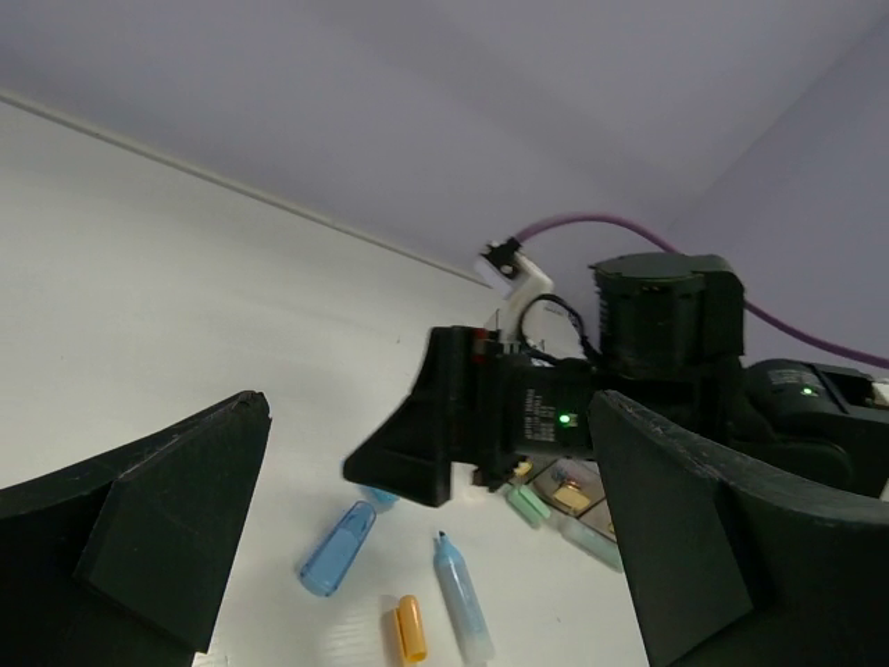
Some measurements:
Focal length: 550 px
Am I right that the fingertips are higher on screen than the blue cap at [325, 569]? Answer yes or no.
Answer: yes
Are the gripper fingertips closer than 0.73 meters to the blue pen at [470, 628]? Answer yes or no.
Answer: yes
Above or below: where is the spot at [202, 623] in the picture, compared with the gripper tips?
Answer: below
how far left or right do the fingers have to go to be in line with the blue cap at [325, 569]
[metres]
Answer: 0.076 to the left
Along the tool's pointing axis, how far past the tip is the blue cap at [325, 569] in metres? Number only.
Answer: 0.028
